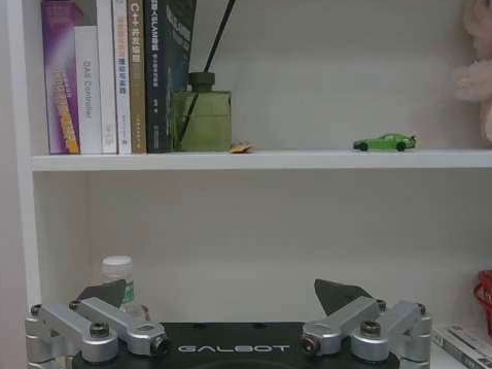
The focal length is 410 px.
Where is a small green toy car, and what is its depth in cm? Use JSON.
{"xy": [389, 141], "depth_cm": 54.9}
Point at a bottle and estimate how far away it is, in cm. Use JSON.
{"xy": [206, 122], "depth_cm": 60.1}
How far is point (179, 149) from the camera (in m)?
0.613
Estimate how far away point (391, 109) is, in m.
0.722
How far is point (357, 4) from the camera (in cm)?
69.6
